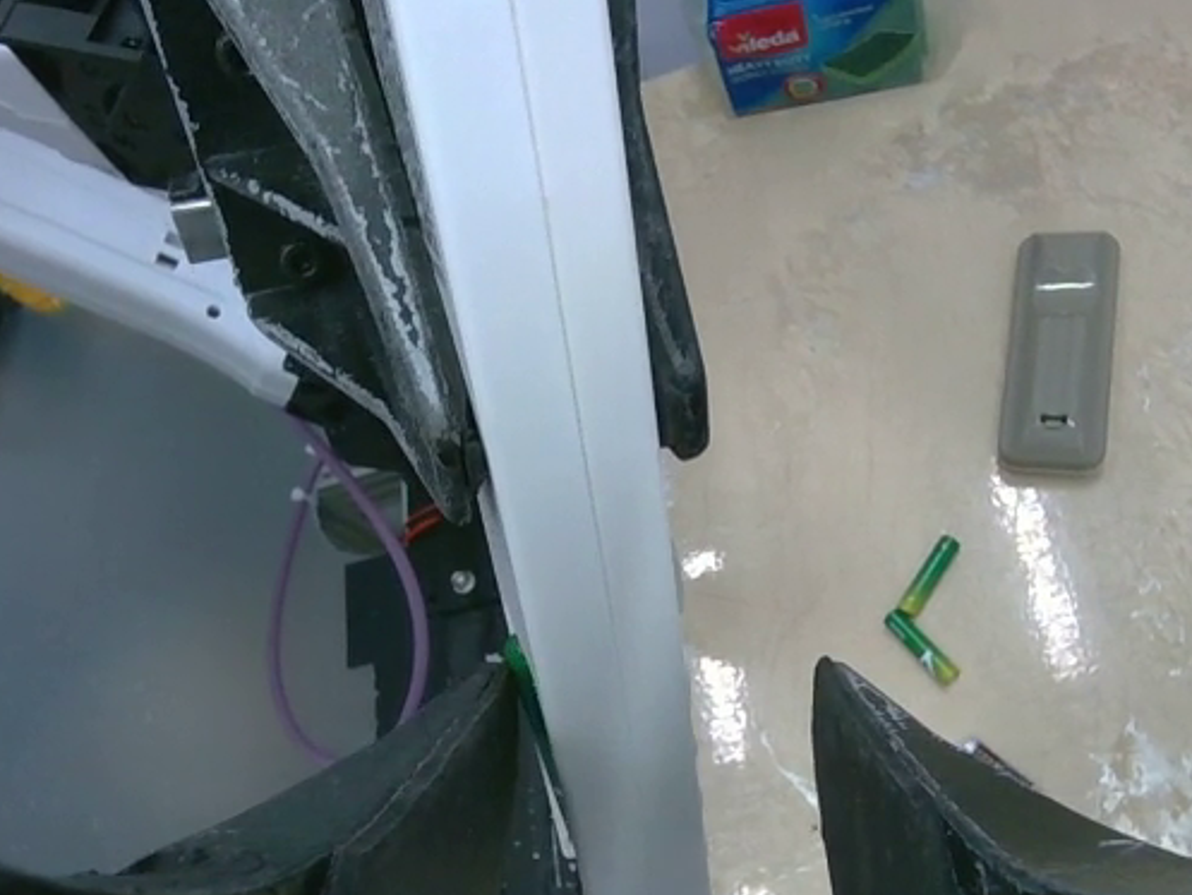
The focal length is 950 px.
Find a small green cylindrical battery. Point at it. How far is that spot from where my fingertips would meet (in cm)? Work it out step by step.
Where the fingertips would meet: pixel (664, 680), depth ≈ 14.9 cm
Small green cylindrical battery: pixel (898, 622), depth ≈ 45.5 cm
Forward = object depth - fingertip depth = 45.5 - 14.9 = 30.6 cm
Right of the fingertips ≈ 10.9 cm
Down from the fingertips ≈ 0.9 cm
Straight-line distance = √(forward² + right² + down²) = √(30.6² + 10.9² + 0.9²) = 32.5 cm
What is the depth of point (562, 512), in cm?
10.5
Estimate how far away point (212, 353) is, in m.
0.424
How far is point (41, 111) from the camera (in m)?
0.265
